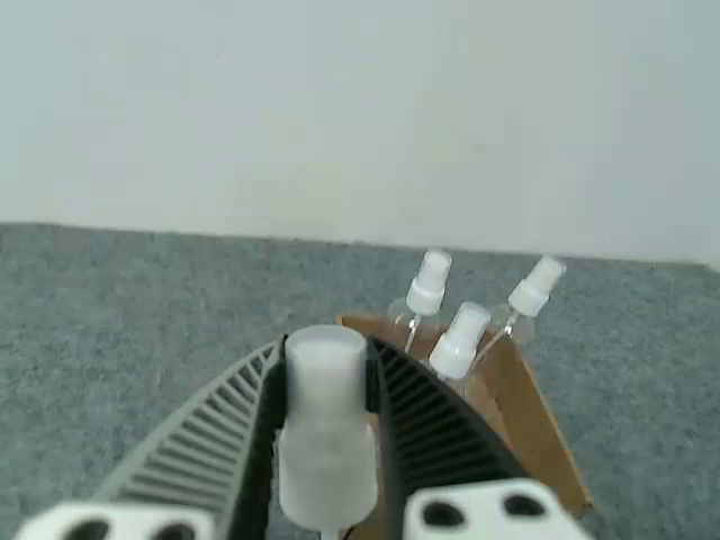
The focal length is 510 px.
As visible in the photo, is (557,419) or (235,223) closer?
(557,419)

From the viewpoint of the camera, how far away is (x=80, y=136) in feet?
1.398

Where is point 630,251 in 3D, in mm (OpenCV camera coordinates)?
(368, -28, 687)

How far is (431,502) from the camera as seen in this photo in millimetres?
76

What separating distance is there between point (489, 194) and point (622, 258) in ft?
0.841

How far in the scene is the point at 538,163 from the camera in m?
0.552

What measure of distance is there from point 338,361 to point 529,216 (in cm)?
52.9

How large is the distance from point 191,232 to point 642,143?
1.626ft

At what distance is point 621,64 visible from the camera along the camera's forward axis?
1.614ft

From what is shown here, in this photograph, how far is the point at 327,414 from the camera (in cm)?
12.7

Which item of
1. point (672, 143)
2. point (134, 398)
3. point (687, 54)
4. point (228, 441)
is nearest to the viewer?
point (228, 441)

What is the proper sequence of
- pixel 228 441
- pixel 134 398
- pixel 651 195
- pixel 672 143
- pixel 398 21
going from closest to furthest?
pixel 228 441
pixel 134 398
pixel 398 21
pixel 672 143
pixel 651 195

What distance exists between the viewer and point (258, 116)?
1.470ft

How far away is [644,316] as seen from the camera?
593 millimetres

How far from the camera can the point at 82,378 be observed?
1.171 feet

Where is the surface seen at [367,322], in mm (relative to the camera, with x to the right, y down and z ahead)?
(8, 39, 400)

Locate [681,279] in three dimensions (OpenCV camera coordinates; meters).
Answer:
(0.435, 0.010, 0.686)

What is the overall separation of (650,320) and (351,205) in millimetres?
374

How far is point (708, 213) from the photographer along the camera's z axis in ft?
2.196

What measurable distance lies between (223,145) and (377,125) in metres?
0.143

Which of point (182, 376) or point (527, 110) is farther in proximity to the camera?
point (527, 110)

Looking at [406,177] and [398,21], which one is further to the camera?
[406,177]

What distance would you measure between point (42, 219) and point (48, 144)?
0.079 m
